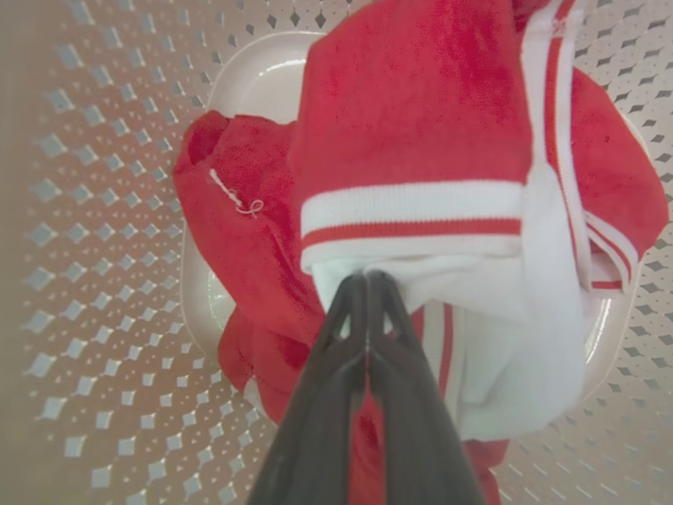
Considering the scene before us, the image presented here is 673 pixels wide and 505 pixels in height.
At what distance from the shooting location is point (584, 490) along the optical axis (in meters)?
0.187

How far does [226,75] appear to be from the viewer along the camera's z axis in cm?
21.1

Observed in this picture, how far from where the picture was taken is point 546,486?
190 mm

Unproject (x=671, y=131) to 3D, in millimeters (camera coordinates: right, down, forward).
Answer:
(179, -65, 208)

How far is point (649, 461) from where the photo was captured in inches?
7.51

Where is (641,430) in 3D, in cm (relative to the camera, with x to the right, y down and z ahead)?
(16.3, 9.6, 20.6)

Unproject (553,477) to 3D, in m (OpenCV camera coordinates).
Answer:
(0.108, 0.112, 0.196)

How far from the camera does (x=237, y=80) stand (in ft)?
0.725

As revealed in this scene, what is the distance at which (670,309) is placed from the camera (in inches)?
8.54

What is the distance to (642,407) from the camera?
214mm

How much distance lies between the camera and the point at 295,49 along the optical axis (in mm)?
226

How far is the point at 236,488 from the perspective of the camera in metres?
0.165

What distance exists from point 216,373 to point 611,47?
0.239 meters
